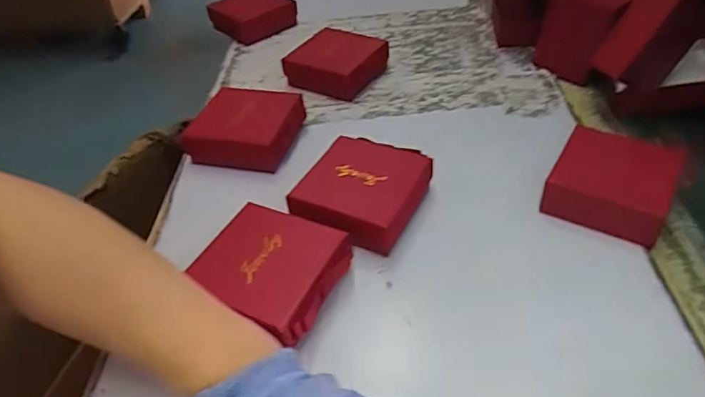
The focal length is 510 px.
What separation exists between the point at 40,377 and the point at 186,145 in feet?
1.601

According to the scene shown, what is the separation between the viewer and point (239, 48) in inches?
26.96

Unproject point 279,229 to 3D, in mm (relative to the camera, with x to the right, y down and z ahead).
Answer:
(-54, 23, 381)

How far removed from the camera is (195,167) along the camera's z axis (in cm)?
49.9

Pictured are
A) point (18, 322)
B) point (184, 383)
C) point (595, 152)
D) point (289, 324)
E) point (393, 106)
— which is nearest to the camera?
point (184, 383)

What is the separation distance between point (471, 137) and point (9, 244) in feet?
1.296

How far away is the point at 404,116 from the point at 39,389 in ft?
2.117

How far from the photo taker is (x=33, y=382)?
0.729 m

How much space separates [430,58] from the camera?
0.625 meters

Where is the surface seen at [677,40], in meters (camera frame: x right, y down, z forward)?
(0.320, -0.156, 0.490)

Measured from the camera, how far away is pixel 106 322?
28.6cm

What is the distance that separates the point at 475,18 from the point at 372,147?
35.2 centimetres

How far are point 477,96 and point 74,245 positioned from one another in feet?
1.370

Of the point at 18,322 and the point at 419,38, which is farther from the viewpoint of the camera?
the point at 18,322

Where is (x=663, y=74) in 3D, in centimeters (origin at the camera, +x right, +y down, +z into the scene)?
(31.8, -12.8, 51.0)

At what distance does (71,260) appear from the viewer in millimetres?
280

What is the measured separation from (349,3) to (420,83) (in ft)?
2.101

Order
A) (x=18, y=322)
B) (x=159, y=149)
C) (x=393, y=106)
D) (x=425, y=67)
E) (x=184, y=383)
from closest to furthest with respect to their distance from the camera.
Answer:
1. (x=184, y=383)
2. (x=393, y=106)
3. (x=425, y=67)
4. (x=18, y=322)
5. (x=159, y=149)

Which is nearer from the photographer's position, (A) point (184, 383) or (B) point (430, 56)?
(A) point (184, 383)

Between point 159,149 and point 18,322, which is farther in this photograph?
point 159,149

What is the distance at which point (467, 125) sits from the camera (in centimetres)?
51.7

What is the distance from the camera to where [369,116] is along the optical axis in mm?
541

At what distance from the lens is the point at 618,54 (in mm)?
456
